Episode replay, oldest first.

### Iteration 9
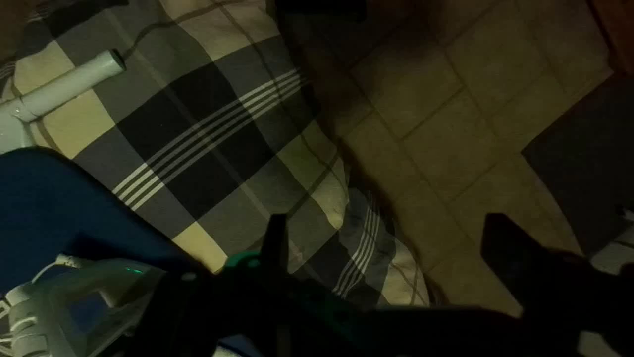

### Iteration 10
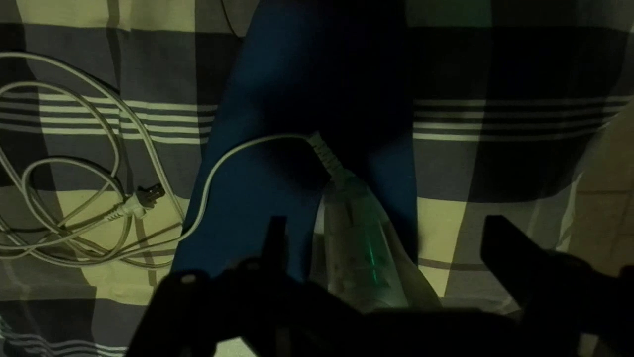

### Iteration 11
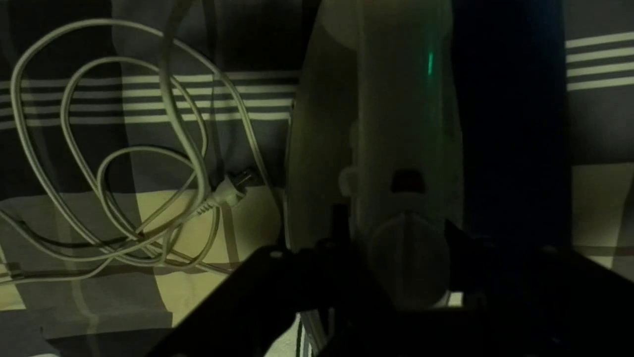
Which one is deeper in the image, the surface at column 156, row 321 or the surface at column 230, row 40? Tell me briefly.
Probably the surface at column 156, row 321.

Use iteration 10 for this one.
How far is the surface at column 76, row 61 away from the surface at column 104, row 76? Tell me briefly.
I get 0.03m.

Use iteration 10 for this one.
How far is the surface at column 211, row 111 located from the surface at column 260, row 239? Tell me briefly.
Approximately 0.13m.

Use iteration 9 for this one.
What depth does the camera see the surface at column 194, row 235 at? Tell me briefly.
Its depth is about 0.49m.

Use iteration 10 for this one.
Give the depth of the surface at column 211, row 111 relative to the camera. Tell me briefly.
The surface at column 211, row 111 sits about 0.33m away.

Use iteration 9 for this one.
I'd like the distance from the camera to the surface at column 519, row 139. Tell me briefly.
1.31m, roughly.

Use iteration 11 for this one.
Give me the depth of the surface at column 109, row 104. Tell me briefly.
That's 0.30m.

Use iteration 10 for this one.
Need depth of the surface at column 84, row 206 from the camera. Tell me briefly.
Roughly 0.37m from the viewpoint.

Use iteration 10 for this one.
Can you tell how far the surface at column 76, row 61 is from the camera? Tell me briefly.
Around 0.32m.

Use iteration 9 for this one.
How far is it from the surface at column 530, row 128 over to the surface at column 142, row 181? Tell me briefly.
Estimated: 1.31m.

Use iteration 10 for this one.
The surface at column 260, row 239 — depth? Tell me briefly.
Roughly 0.36m.

